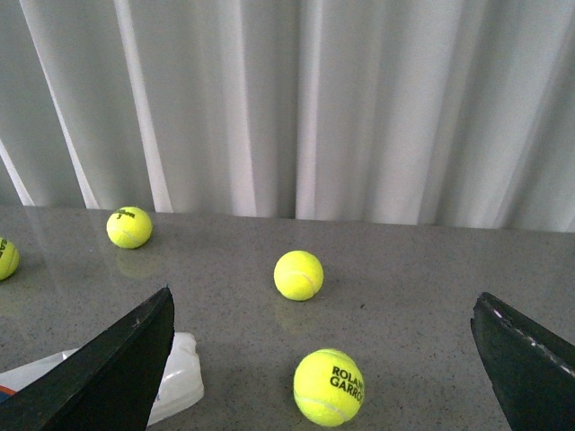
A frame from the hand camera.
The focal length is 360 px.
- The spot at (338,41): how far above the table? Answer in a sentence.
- Measured up from the table, the spot at (338,41) is at 31.6 cm.
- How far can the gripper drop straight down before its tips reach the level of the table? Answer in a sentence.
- The fingertips are 27.6 cm off the table.
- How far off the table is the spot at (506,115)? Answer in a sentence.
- The spot at (506,115) is 21.0 cm above the table.
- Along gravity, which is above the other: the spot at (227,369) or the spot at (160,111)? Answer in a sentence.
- Of the spot at (227,369) and the spot at (160,111), the spot at (160,111) is higher.
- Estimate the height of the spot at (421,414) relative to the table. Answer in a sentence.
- Measured up from the table, the spot at (421,414) is at 0.0 cm.
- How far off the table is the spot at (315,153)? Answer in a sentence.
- The spot at (315,153) is 14.0 cm above the table.
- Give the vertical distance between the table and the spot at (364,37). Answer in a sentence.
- Measured up from the table, the spot at (364,37) is at 32.1 cm.
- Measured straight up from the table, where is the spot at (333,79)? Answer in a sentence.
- Relative to the table, the height of the spot at (333,79) is 26.2 cm.
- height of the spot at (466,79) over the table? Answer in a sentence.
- Measured up from the table, the spot at (466,79) is at 26.1 cm.
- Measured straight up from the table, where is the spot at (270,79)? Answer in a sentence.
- Measured up from the table, the spot at (270,79) is at 25.9 cm.
